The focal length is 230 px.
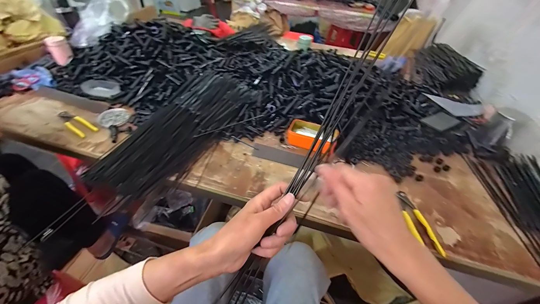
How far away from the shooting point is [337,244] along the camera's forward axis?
1043 mm

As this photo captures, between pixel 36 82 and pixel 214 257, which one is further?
pixel 36 82

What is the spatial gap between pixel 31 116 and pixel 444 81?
1513 mm

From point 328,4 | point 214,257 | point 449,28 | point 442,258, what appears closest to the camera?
point 214,257

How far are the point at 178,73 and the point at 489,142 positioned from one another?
108.4 centimetres

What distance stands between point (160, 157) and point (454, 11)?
5.332 ft

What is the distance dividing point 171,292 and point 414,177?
63.6 centimetres

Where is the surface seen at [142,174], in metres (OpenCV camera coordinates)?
(-0.322, 0.056, 0.583)

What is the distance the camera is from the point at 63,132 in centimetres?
69.1

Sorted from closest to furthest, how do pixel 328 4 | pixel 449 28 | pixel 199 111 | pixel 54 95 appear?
pixel 199 111 < pixel 54 95 < pixel 449 28 < pixel 328 4

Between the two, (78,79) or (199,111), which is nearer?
(199,111)

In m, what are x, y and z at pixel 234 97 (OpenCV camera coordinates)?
(-0.118, -0.185, 0.778)

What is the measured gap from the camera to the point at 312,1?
6.996 feet

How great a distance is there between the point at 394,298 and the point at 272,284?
2.075 feet

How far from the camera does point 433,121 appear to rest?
76.9cm

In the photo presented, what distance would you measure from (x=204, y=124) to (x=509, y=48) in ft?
3.587

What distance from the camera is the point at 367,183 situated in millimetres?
262

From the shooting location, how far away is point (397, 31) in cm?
172.6

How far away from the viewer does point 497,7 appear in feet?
3.057

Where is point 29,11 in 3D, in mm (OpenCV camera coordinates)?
(-1635, -955, 1572)

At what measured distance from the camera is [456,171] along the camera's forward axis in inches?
25.73

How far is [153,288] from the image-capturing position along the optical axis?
293 mm
